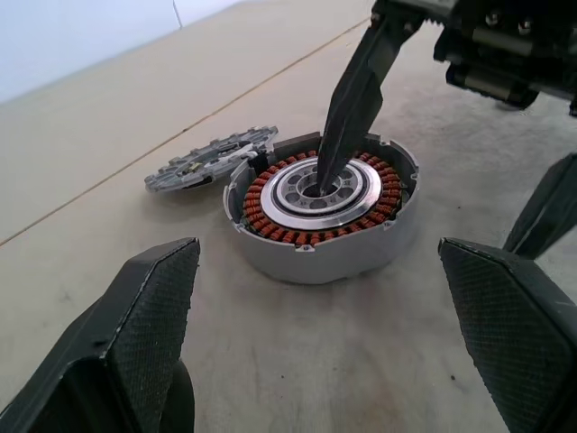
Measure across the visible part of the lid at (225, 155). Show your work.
True size ~ 8.8 cm
Opposite edges: (147, 189), (276, 134)
Apparent size = sqrt((276 - 147)**2 + (189 - 134)**2) = 140 px
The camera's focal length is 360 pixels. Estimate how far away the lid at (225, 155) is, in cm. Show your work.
Distance = focal length * true size / apparent size = 360 * 8.8 / 140 = 22.6 cm
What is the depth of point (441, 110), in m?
0.245
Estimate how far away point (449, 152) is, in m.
0.208
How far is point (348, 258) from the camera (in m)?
0.145
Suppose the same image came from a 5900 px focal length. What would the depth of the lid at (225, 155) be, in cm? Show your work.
Distance = focal length * true size / apparent size = 5900 * 8.8 / 140 = 370.9 cm
